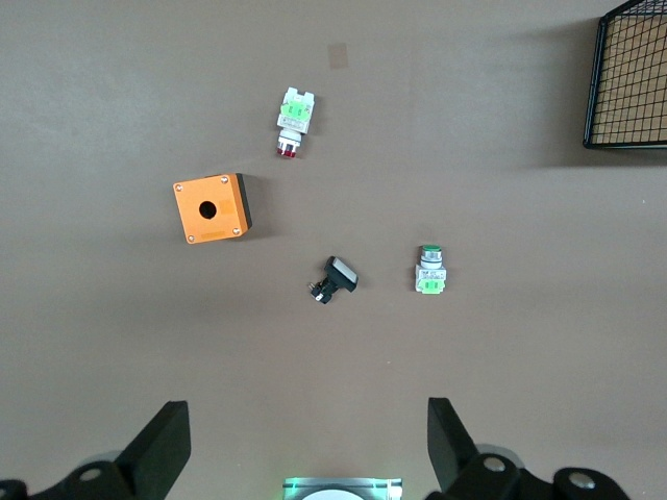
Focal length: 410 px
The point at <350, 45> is 0.0cm above the table.
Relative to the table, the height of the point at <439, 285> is 2.7cm.
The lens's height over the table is 56.0cm.
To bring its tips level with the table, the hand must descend 41.5cm.
